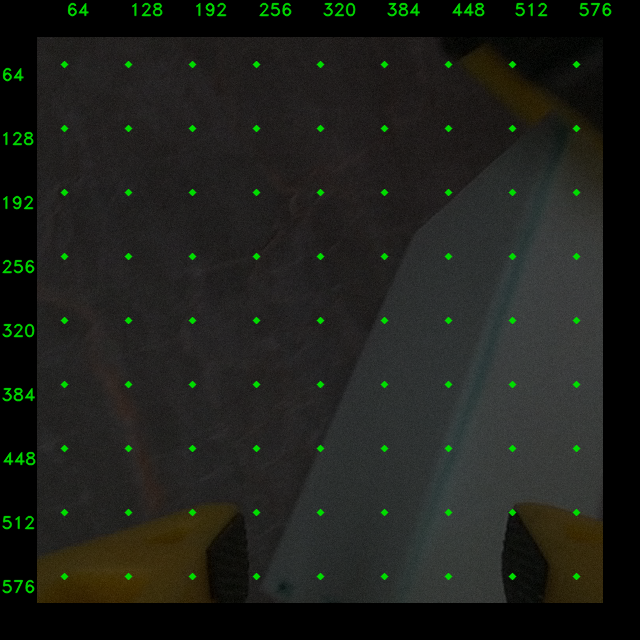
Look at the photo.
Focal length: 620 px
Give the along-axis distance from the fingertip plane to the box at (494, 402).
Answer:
Approx. 4.6 cm.
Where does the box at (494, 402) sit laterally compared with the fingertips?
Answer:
Right: 2.6 cm.
